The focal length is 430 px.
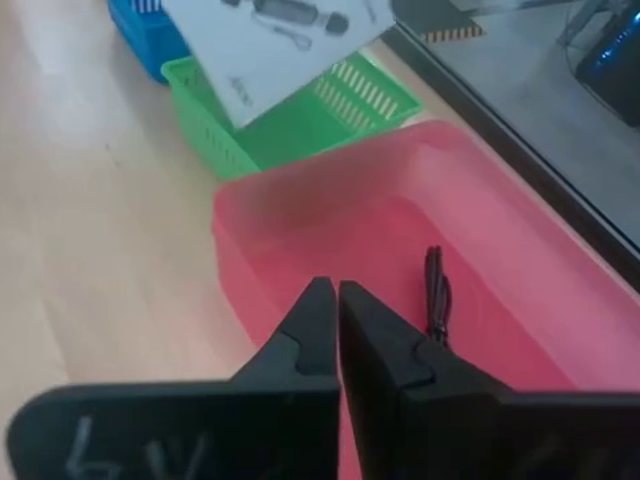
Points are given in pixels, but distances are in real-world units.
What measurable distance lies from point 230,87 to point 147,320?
5.30 inches

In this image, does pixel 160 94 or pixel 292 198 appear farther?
pixel 160 94

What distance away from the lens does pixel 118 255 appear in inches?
9.78

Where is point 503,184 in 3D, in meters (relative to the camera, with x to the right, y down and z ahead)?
(0.119, -0.036, 0.287)

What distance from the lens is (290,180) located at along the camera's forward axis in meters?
0.246

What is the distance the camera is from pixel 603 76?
232.0cm

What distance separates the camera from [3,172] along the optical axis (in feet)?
0.848

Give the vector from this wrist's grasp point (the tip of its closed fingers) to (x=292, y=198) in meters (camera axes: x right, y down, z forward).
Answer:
(-0.022, -0.043, 0.150)

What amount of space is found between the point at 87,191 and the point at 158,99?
105mm

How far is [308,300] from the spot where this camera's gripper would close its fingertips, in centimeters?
2.0

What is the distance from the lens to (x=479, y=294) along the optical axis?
30.1cm

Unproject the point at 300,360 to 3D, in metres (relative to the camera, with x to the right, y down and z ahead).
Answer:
(-0.003, 0.018, 0.066)

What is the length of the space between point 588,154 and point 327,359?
2.360m

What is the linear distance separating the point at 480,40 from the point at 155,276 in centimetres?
264.7

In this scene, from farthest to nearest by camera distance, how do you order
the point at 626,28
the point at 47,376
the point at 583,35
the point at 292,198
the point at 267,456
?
the point at 583,35, the point at 626,28, the point at 292,198, the point at 47,376, the point at 267,456

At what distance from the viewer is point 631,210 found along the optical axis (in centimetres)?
187.1

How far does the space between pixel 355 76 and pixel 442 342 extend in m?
0.209

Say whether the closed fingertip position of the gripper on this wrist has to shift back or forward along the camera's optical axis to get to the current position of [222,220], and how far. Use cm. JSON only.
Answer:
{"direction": "forward", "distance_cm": 10.1}

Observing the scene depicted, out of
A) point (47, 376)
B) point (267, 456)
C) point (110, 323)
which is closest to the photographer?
point (267, 456)

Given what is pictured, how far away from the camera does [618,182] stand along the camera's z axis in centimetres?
196.8

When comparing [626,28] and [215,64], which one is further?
[626,28]

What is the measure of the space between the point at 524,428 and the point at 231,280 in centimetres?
20.8

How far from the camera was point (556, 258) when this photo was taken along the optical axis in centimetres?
27.6

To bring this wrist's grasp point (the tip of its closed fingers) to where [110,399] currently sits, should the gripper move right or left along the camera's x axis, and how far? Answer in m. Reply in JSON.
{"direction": "left", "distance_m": 0.022}

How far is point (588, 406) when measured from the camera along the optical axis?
0.038 meters

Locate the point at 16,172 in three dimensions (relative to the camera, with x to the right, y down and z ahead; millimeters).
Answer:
(-191, -42, 261)

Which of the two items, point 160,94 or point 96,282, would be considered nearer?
point 96,282
